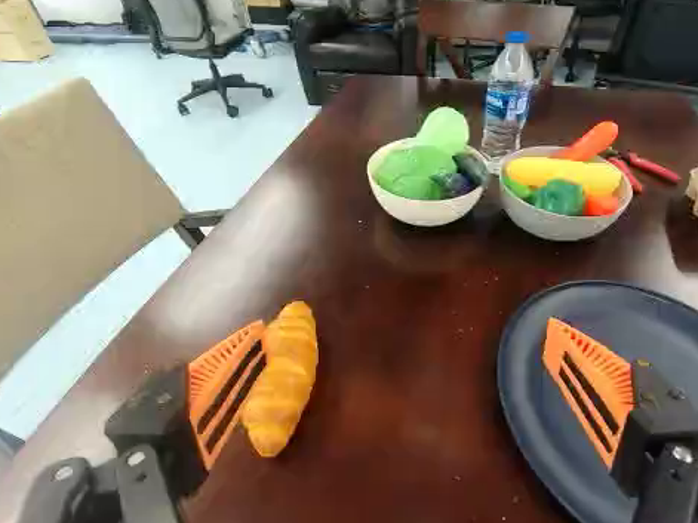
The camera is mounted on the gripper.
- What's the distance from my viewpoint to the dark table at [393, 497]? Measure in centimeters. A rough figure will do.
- The camera is 27 cm from the dark table at [393, 497].
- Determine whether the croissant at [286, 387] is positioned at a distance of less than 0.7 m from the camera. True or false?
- true
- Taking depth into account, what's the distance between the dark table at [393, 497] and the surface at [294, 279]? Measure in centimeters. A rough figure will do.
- Around 26 cm, point to point.
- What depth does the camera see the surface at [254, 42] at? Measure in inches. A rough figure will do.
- Depth: 136 in.
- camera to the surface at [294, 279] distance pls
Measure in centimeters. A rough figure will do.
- Depth: 45 cm.
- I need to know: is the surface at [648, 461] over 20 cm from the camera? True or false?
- false
